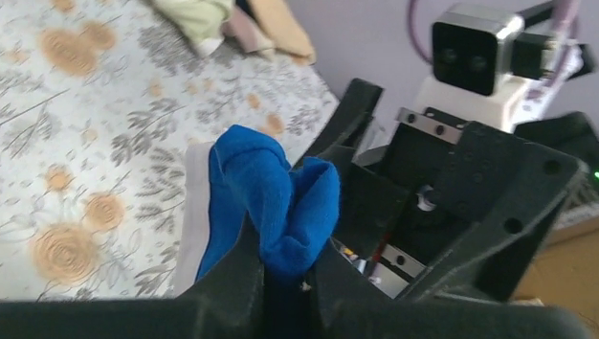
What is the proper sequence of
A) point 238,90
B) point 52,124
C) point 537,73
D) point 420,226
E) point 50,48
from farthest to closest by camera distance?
point 238,90, point 50,48, point 52,124, point 420,226, point 537,73

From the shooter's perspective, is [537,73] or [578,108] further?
[578,108]

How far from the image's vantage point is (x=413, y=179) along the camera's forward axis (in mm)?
250

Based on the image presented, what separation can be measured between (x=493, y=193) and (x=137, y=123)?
0.288 metres

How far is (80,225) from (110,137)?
82 millimetres

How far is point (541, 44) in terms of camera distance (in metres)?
0.205

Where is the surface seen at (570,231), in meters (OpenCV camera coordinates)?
(0.378, 0.086, 0.570)

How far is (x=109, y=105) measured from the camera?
34.5 cm

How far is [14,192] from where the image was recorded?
0.261 metres

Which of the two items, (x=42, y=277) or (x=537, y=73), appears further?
(x=42, y=277)

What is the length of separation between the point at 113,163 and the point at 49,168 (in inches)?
1.91

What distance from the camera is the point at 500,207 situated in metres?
0.185

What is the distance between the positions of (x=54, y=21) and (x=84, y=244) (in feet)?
0.640

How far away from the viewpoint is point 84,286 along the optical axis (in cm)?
26.7

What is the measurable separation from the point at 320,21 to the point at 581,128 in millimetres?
522

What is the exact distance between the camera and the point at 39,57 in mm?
316

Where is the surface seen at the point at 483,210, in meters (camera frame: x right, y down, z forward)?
(0.094, 0.021, 0.211)

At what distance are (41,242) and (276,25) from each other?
41.0cm

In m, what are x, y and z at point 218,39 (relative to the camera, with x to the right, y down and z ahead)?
(-0.093, -0.148, 0.469)

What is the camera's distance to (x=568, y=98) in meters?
0.633

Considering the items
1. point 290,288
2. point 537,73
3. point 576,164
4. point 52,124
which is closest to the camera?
point 290,288

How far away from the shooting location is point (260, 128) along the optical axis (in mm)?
489

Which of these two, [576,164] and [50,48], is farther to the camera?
[50,48]
